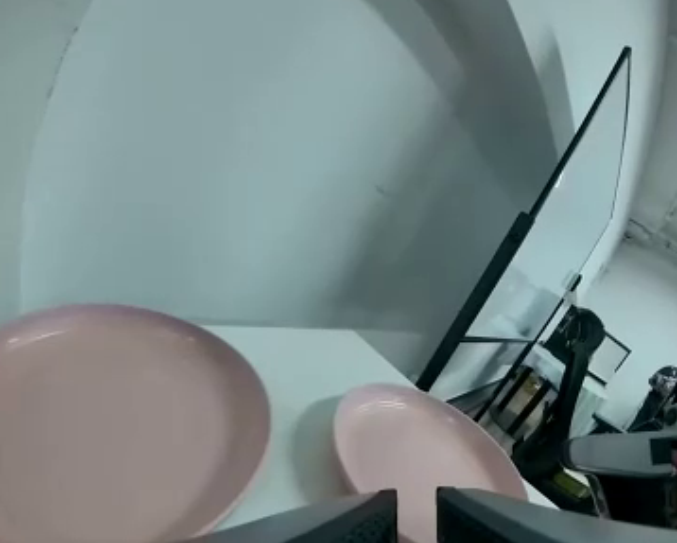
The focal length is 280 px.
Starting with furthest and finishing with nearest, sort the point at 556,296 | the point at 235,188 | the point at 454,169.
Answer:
the point at 556,296 → the point at 454,169 → the point at 235,188

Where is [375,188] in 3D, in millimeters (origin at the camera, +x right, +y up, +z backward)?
(82, 200, -696)

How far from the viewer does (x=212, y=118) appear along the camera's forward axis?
0.46 m

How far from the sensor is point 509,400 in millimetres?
2050

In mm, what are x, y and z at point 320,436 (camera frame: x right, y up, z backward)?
(-26, -165, -265)

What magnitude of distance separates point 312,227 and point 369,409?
0.43 meters

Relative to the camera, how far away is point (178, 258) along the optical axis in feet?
1.69

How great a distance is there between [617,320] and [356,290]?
15.092 ft

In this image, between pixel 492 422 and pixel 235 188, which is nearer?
pixel 235 188

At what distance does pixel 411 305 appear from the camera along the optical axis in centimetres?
100.3

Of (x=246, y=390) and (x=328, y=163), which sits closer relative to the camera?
(x=246, y=390)

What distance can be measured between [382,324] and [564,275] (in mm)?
915

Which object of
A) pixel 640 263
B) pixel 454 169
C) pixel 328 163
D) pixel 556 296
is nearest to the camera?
pixel 328 163

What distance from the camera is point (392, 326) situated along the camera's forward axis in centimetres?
99.0

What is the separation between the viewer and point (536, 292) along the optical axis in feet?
2.90

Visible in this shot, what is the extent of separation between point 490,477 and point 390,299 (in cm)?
68.8

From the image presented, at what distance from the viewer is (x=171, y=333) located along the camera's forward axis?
293 millimetres

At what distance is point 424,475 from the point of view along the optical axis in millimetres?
247

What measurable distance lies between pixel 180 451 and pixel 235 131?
0.47 meters

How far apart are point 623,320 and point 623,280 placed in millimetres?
636

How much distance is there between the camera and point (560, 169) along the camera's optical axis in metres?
0.54

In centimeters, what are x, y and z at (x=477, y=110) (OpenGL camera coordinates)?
(35.8, 48.0, -73.9)
